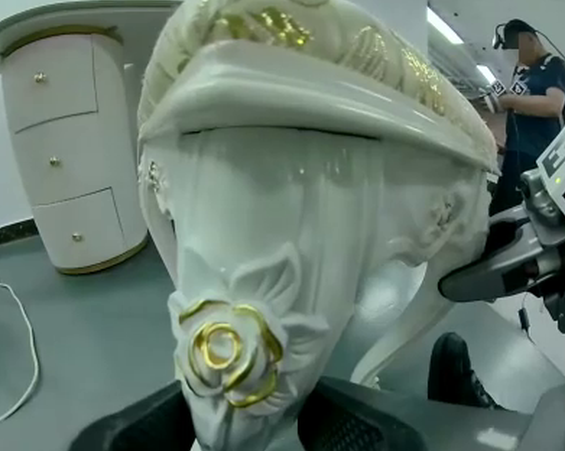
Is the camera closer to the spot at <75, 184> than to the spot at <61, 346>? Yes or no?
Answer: No.
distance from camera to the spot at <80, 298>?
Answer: 42.9cm.
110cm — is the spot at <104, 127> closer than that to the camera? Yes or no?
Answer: Yes.
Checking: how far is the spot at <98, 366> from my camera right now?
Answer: 27.6cm.
